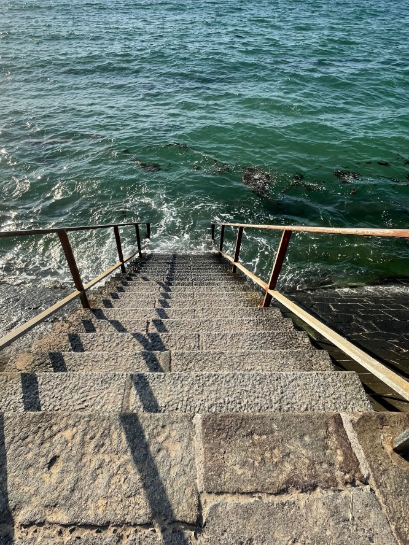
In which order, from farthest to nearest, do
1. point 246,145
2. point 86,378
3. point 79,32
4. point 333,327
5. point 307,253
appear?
point 79,32 → point 246,145 → point 307,253 → point 333,327 → point 86,378

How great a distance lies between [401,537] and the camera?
1.62 m

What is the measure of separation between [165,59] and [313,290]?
811 inches

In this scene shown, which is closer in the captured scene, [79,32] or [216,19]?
[79,32]

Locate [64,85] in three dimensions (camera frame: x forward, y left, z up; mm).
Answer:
(17754, 8018, 10744)

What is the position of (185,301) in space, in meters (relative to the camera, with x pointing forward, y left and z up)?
(5.17, 0.31, -0.45)

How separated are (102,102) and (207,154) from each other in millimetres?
7342

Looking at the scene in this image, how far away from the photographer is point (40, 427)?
74.5 inches

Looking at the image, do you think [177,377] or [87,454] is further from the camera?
[177,377]

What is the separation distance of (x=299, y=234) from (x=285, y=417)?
857 centimetres

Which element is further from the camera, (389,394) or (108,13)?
(108,13)

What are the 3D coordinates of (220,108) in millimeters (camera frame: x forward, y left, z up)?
(16143, -762, 8175)

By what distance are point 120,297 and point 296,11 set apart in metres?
43.8

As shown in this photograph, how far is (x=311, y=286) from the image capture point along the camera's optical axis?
8.28 m

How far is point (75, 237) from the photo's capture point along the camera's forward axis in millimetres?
9437

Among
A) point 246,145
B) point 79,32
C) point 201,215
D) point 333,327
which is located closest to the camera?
point 333,327

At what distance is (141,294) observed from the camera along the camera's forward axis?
18.2 feet

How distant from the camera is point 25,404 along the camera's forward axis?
82.1 inches

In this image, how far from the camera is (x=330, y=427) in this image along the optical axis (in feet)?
6.63

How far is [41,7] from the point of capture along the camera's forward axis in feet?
124

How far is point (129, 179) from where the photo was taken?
11.9 metres

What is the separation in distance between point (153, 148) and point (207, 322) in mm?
11393

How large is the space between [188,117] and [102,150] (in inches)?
191
